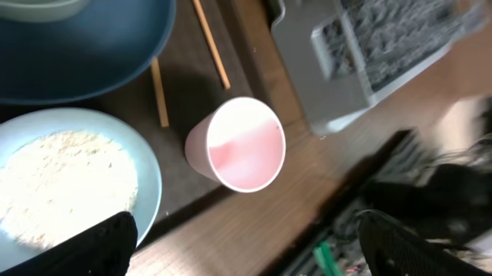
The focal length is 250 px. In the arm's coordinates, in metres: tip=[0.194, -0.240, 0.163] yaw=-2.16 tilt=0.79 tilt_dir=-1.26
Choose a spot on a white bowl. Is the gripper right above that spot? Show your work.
White bowl: at (38, 123)
Going straight down, the gripper lands at: (163, 197)
Error right in the picture ≈ -0.084 m
Error up in the picture ≈ 0.052 m
Picture right, in the arm's axes = (cos(yaw), sin(yaw)) = (cos(-2.16), sin(-2.16)) = (-0.556, -0.831)
Picture up, in the arm's axes = (-sin(yaw), cos(yaw)) = (0.831, -0.556)
Move = error right × picture right + error up × picture up = -0.084 × (-0.556, -0.831) + 0.052 × (0.831, -0.556) = (0.090, 0.041) m
Goal = tip + move = (0.194, -0.240) + (0.090, 0.041) = (0.284, -0.199) m
Distance to move = √(0.090² + 0.041²) = 0.099 m
Lined up (within 0.02 m)? 0.099 ≥ 0.02, so no
